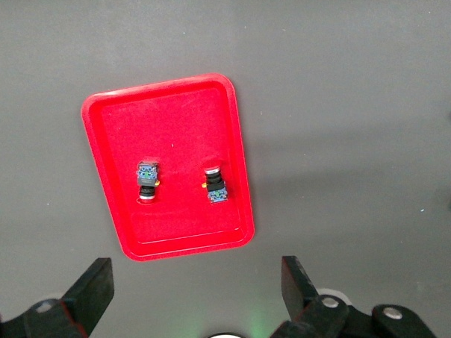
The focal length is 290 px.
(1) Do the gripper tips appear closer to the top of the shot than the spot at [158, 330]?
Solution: Yes.
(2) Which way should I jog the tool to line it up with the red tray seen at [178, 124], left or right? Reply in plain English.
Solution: Relative to my fingers, the red tray is on my left.
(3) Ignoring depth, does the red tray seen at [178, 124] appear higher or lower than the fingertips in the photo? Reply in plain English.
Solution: The red tray seen at [178, 124] is higher in the photo.
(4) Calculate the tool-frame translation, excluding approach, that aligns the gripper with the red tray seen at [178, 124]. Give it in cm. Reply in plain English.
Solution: Aligning the claw with the red tray seen at [178, 124] in the tool frame takes 5.9 centimeters left and 10.7 centimeters up.
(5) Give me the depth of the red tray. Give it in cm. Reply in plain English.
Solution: The red tray has a depth from the camera of 52.9 centimeters.
